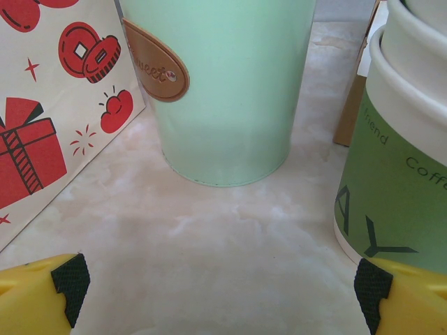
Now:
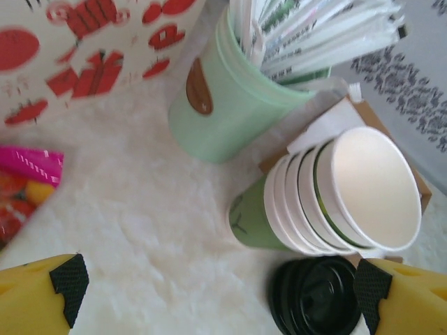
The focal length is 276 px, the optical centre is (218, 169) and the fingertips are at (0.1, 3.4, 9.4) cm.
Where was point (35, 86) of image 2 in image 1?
out of view
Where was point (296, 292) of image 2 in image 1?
out of view
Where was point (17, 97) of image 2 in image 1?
out of view
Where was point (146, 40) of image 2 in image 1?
[57, 66]
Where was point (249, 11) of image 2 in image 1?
out of view
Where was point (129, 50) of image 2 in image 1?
[42, 94]
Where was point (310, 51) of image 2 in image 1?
out of view
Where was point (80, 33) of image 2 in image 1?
out of view
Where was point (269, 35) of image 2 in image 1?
out of view
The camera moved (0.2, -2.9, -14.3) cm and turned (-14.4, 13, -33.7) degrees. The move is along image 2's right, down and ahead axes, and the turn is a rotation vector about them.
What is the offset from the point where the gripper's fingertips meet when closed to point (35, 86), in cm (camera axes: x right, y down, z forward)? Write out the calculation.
Same point in image 1: out of view, so can't triangulate
Depth ≈ 21.6 cm
Right of the camera ≈ -14.6 cm
Down from the camera ≈ -6.7 cm
From the fingertips = (right, down, depth) − fingertips = (-14.6, -6.7, 21.6) − (0.1, 3.4, 9.4) = (-14.7, -10.1, 12.2) cm
If I closed now, would that point be between the fingertips? no
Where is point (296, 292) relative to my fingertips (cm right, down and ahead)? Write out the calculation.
Same point in image 1: out of view, so can't triangulate
Depth ≈ 27.5 cm
Right of the camera = (x − centre x) × depth ÷ focal length = (296 − 218) × 27.5 ÷ 276 = 7.8 cm
Down from the camera = (y − centre y) × depth ÷ focal length = (292 − 169) × 27.5 ÷ 276 = 12.3 cm
From the fingertips = (right, down, depth) − fingertips = (7.8, 12.3, 27.5) − (0.1, 3.4, 9.4) = (7.7, 8.9, 18.1) cm
If I closed now, would that point be between the fingertips? no
